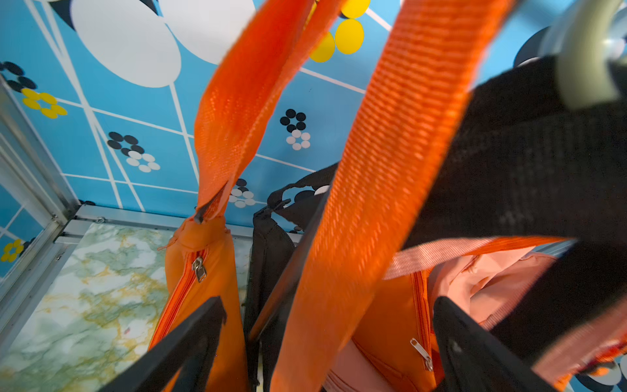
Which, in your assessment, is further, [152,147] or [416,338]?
[152,147]

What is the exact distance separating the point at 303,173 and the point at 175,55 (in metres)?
0.23

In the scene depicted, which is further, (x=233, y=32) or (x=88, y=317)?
(x=88, y=317)

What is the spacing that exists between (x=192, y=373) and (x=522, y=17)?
1.352 feet

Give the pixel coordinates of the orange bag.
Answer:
(203, 270)

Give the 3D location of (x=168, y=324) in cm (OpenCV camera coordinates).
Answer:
(-10.7, 9.0, 15.1)

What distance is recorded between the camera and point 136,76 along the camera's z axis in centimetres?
25.6

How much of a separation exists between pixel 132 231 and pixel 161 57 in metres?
0.30

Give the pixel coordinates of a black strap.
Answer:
[526, 152]

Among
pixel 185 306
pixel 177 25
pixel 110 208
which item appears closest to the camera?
pixel 185 306

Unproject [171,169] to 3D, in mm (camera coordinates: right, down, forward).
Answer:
(-253, -24, 363)

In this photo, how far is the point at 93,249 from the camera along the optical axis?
35.0cm

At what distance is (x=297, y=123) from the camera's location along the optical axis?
32.7 centimetres

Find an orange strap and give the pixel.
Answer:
(373, 204)

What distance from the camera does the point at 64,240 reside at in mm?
353

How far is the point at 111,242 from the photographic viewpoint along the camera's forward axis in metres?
0.36

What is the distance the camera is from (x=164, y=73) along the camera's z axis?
257 mm

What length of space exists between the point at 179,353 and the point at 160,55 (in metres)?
0.29

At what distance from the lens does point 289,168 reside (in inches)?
15.40

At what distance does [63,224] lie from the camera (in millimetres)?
372
